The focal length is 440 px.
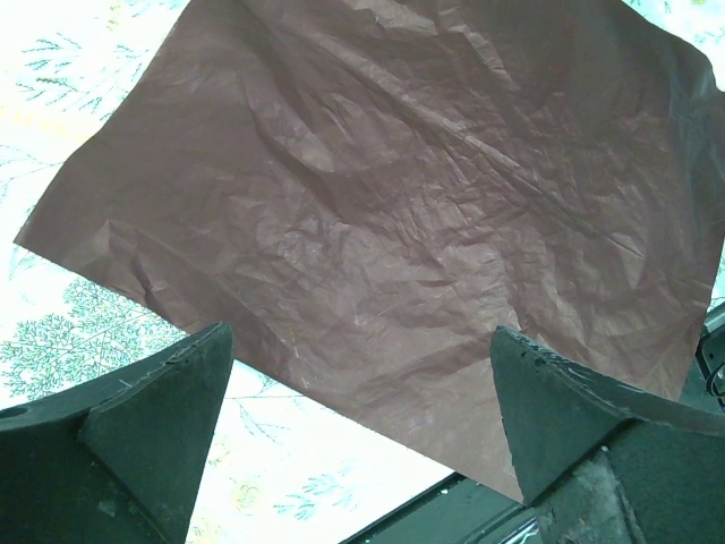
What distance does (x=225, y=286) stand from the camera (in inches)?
12.59

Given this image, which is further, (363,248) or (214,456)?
(363,248)

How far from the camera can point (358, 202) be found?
1.186 feet

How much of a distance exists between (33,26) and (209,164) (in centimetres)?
15.0

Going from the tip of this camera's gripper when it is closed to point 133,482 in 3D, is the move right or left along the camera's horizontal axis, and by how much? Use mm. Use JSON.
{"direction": "left", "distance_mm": 44}

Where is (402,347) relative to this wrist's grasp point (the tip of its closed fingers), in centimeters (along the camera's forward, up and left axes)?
(20.4, -3.7, -3.3)

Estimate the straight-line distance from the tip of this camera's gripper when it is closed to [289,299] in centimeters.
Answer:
19.1

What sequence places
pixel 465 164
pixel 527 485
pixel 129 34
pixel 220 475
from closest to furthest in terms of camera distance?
pixel 527 485, pixel 220 475, pixel 129 34, pixel 465 164

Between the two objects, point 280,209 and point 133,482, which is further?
point 280,209

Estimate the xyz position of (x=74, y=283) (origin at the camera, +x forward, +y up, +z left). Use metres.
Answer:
(0.291, -0.005, 0.193)

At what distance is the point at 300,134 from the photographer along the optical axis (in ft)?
1.163

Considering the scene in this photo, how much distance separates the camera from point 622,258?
1.431ft

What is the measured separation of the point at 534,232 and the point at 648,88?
23.6cm

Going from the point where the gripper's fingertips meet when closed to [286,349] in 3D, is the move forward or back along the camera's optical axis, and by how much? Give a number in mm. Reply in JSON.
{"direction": "forward", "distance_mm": 177}

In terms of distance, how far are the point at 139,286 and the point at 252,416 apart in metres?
0.120

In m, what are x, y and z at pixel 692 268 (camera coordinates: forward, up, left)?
(0.458, 0.009, -0.345)

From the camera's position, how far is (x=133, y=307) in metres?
0.300

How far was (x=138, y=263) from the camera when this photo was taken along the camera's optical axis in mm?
304

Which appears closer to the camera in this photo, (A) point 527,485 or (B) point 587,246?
(A) point 527,485

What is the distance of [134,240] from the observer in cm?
30.5

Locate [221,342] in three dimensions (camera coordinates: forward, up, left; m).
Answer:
(0.139, -0.021, 0.045)

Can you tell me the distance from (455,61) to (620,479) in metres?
0.414

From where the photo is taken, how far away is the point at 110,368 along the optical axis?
29.0 cm

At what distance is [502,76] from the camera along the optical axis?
42.5 centimetres

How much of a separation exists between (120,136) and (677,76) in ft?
1.874

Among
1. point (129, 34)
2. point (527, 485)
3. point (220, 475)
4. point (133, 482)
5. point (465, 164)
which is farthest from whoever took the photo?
point (465, 164)

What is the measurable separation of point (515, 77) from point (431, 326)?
0.263m
